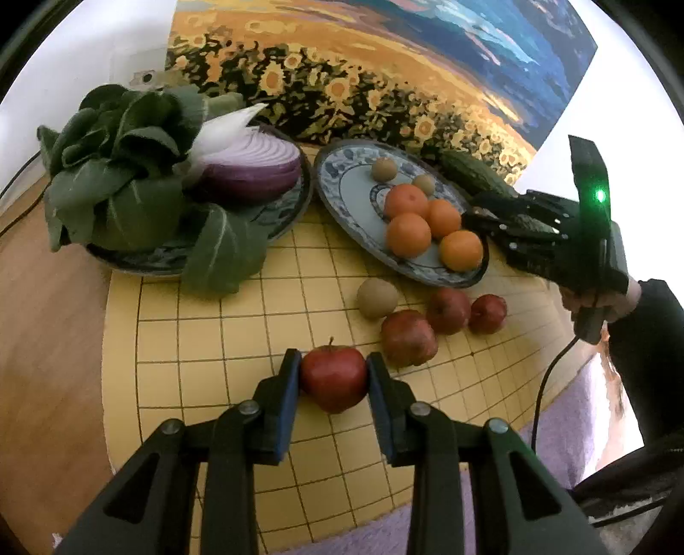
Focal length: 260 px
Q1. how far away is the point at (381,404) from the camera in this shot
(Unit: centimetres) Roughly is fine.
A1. 9

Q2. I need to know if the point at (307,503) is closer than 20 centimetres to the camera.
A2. yes

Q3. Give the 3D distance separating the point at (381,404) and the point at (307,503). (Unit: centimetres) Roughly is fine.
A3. 7

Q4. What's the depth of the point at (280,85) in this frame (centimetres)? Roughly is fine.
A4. 18

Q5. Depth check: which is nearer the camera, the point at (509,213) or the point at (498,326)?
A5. point at (498,326)

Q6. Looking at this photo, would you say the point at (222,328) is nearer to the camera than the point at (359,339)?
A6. yes

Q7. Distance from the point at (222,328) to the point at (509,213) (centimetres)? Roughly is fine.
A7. 28

